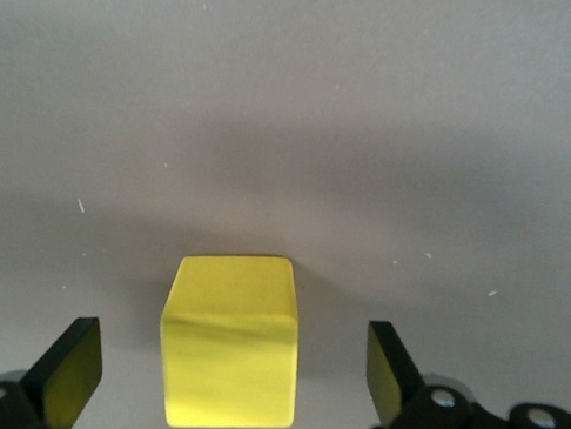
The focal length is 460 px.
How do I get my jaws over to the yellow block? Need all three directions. left: 0.3 cm; up: 0.5 cm; forward: 0.5 cm
